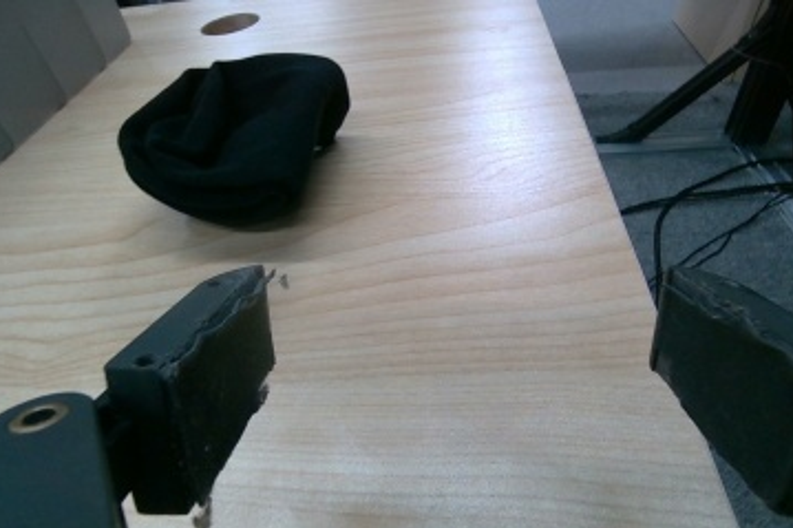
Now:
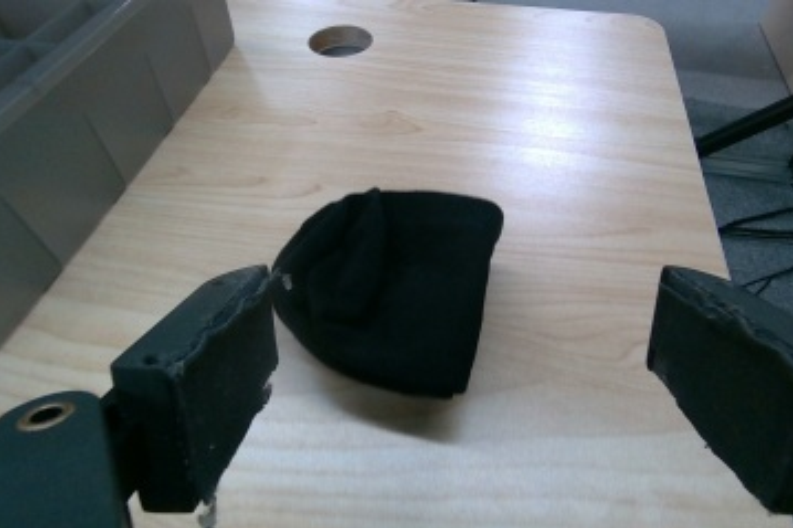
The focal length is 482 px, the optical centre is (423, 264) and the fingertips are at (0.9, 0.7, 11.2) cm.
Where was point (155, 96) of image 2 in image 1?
[40, 69]
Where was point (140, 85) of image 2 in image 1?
[19, 54]
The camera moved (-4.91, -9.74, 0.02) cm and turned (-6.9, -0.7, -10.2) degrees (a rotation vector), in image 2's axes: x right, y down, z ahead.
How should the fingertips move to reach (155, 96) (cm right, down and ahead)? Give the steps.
Match in image 1: (40, 69)
Lens distortion: small
Without the rotation = (40, 69) rotated by (6.9, 0.7, 10.2) degrees = (72, -70)
Parallax in y = -70 − 96 = -166 px
Pixels from centre = -70 − 264 = -334 px
Depth = (focal length × move down − pixels from centre × move ahead) / parallax = (482 × (-9.74) − (-334) × 0.02) / (-166) = (-4694.68 − (-6.68)) / (-166) = -4688 / (-166) = 28.2 cm
Right of the camera ≈ -15.8 cm
Down from the camera ≈ -10.0 cm
From the fingertips = (right, down, depth) − fingertips = (-15.8, -10.0, 28.2) − (0.9, 0.7, 11.2) = (-16.7, -10.7, 17.0) cm
Would closing now pinch that exact spot? no
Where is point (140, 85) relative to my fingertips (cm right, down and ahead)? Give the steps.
Match in image 1: (19, 54)
Lens distortion: small
Without the rotation = (19, 54) rotated by (6.9, 0.7, 10.2) degrees = (52, -91)
Parallax in y = -91 − 85 = -176 px
Pixels from centre = -91 − 264 = -355 px
Depth = (focal length × move down − pixels from centre × move ahead) / parallax = (482 × (-9.74) − (-355) × 0.02) / (-176) = (-4694.68 − (-7.1)) / (-176) = -4687.58 / (-176) = 26.6 cm
Right of the camera ≈ -15.8 cm
Down from the camera ≈ -10.0 cm
From the fingertips = (right, down, depth) − fingertips = (-15.8, -10.0, 26.6) − (0.9, 0.7, 11.2) = (-16.7, -10.7, 15.4) cm
Would closing now pinch that exact spot? no
